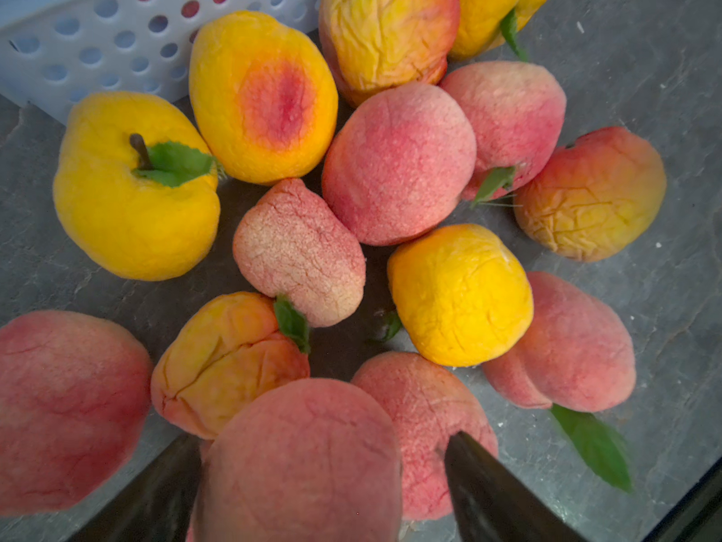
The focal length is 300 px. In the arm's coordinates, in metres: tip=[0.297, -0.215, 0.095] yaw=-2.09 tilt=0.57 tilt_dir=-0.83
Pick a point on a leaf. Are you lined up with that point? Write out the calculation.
Leaf: at (599, 443)
Spot straight below the gripper: (321, 445)
Error right in the picture ~ 0.133 m
Error up in the picture ~ -0.019 m
Picture right, in the arm's axes = (cos(yaw), sin(yaw)) = (cos(-2.09), sin(-2.09)) = (-0.496, -0.868)
Picture up, in the arm's axes = (-sin(yaw), cos(yaw)) = (0.868, -0.496)
Move = error right * picture right + error up * picture up = 0.133 * (-0.496, -0.868) + (-0.019) * (0.868, -0.496) = (-0.082, -0.106) m
Target = tip + move = (0.297, -0.215) + (-0.082, -0.106) = (0.215, -0.321) m
Distance to move = sqrt((-0.082)**2 + (-0.106)**2) = 0.134 m
Lined up (within 0.02 m)? 0.134 >= 0.02, so no
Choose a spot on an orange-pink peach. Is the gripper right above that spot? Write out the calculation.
Orange-pink peach: at (569, 364)
Spot straight below the gripper: (321, 445)
Error right in the picture ~ 0.121 m
Error up in the picture ~ 0.014 m
Picture right, in the arm's axes = (cos(yaw), sin(yaw)) = (cos(-2.09), sin(-2.09)) = (-0.496, -0.868)
Picture up, in the arm's axes = (-sin(yaw), cos(yaw)) = (0.868, -0.496)
Move = error right * picture right + error up * picture up = 0.121 * (-0.496, -0.868) + 0.014 * (0.868, -0.496) = (-0.048, -0.112) m
Target = tip + move = (0.297, -0.215) + (-0.048, -0.112) = (0.249, -0.327) m
Distance to move = sqrt((-0.048)**2 + (-0.112)**2) = 0.122 m
Lined up (within 0.02 m)? 0.122 >= 0.02, so no
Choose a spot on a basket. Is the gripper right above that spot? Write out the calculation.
Basket: at (48, 51)
Spot straight below the gripper: (321, 445)
Error right in the picture ~ -0.093 m
Error up in the picture ~ 0.125 m
Picture right, in the arm's axes = (cos(yaw), sin(yaw)) = (cos(-2.09), sin(-2.09)) = (-0.496, -0.868)
Picture up, in the arm's axes = (-sin(yaw), cos(yaw)) = (0.868, -0.496)
Move = error right * picture right + error up * picture up = -0.093 * (-0.496, -0.868) + 0.125 * (0.868, -0.496) = (0.155, 0.019) m
Target = tip + move = (0.297, -0.215) + (0.155, 0.019) = (0.452, -0.196) m
Distance to move = sqrt(0.155**2 + 0.019**2) = 0.156 m
Lined up (within 0.02 m)? 0.156 >= 0.02, so no
